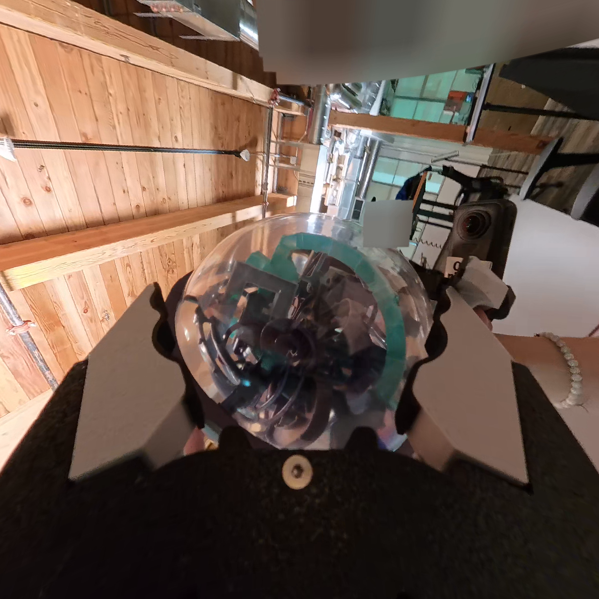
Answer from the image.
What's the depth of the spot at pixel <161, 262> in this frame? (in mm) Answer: 2742 millimetres
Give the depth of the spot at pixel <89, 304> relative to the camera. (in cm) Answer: 221.1 centimetres
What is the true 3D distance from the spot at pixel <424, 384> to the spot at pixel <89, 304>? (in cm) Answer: 285.1 centimetres
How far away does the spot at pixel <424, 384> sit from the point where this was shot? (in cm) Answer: 7.2 centimetres
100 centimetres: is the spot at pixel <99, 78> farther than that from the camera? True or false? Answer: true
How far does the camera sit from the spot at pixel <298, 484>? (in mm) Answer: 50 millimetres
